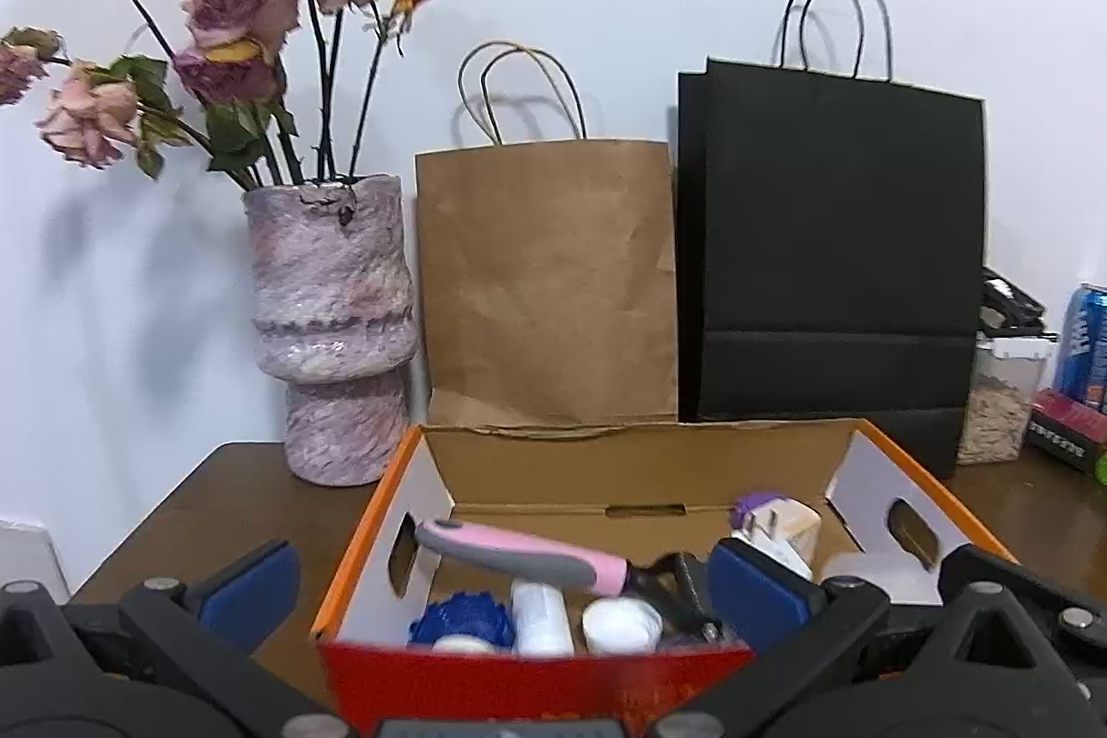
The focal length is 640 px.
From the image, the width of the mottled pink ceramic vase is estimated at 12.3 centimetres.
The distance from the camera to the black paper bag at pixel x=835, y=287 comes out to 42.8 centimetres.
